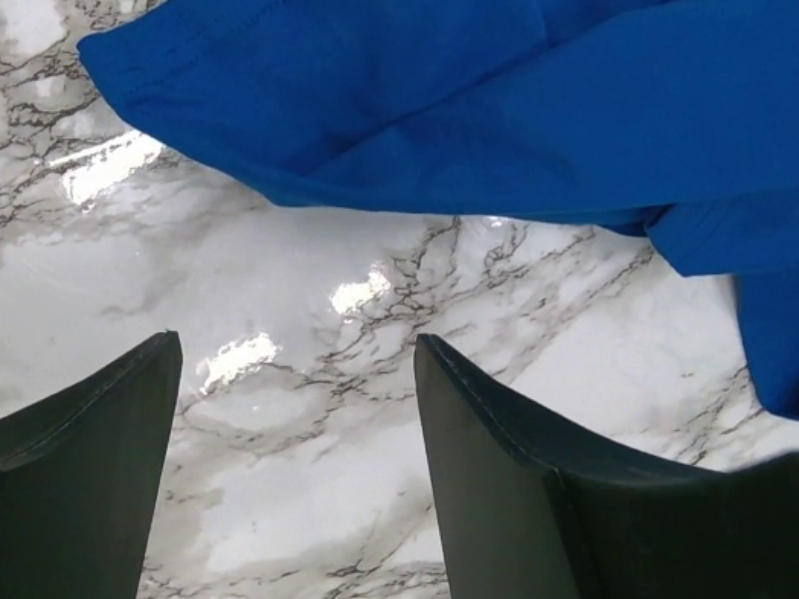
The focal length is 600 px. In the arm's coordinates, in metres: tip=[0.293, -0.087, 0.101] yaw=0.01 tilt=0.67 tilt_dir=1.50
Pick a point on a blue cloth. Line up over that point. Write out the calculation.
Blue cloth: pixel (557, 60)
Where the gripper would land: (292, 275)
Gap right in the image ≈ 0.085 m
Gap up in the image ≈ 0.076 m
Image right, in the arm's axes = (cos(yaw), sin(yaw)) = (cos(0.01), sin(0.01)) = (1.000, 0.010)
Image up, in the arm's axes = (-sin(yaw), cos(yaw)) = (-0.010, 1.000)
Move = gap right × image right + gap up × image up = 0.085 × (1.000, 0.010) + 0.076 × (-0.010, 1.000) = (0.084, 0.077) m
Goal = tip + move = (0.293, -0.087) + (0.084, 0.077) = (0.377, -0.010) m
Length of the move = √(0.084² + 0.077²) = 0.114 m
Lined up before the move (within 0.02 m)? 0.114 ≥ 0.02, so no
